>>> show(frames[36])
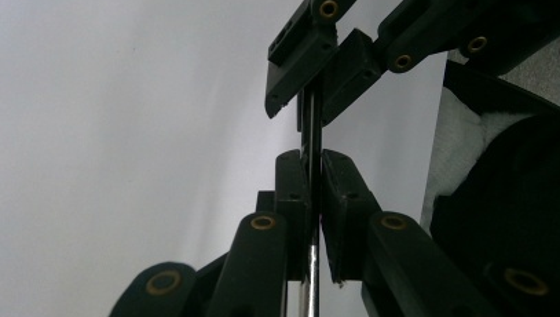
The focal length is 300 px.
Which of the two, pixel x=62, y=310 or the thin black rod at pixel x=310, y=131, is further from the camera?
pixel x=62, y=310
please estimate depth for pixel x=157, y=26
18.5 cm
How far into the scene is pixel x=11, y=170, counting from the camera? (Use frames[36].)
16.4 cm
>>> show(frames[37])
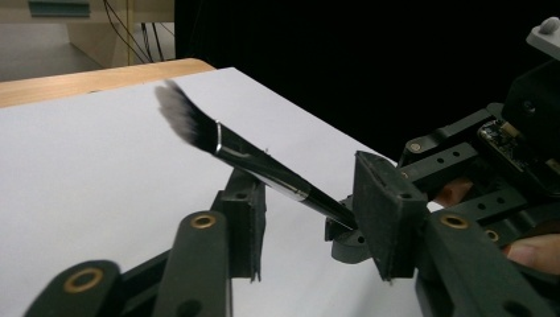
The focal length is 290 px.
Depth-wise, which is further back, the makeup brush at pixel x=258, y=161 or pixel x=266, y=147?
pixel x=266, y=147
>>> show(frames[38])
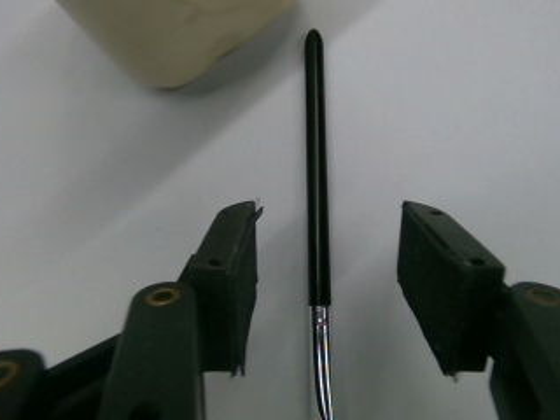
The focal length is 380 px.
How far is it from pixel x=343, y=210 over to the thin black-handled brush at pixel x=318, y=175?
1.5 cm
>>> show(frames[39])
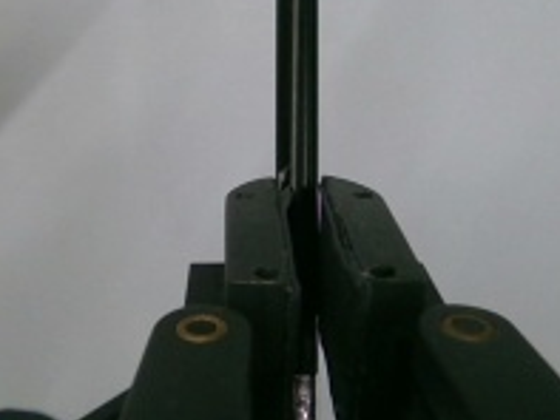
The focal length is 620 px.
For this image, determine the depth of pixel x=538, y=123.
19.1 cm
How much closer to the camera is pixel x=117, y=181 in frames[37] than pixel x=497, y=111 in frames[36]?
14.5 cm
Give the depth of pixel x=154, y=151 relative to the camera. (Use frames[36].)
17.3 cm
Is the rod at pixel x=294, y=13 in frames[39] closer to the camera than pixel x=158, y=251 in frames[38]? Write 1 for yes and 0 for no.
1
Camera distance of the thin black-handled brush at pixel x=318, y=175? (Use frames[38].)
13.4 cm
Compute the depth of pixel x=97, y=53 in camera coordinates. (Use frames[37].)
162.9 cm
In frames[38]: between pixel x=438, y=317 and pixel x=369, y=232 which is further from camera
pixel x=369, y=232
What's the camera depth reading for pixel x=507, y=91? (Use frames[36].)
47.0 cm
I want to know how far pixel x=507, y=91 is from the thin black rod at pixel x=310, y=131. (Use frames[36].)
52.3 cm
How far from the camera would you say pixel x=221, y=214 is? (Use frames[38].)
9.4 cm
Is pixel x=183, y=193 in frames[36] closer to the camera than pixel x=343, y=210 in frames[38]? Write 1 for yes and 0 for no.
0
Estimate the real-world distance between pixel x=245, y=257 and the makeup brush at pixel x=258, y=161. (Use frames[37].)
2.7 cm
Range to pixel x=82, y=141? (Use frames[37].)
30.9 cm
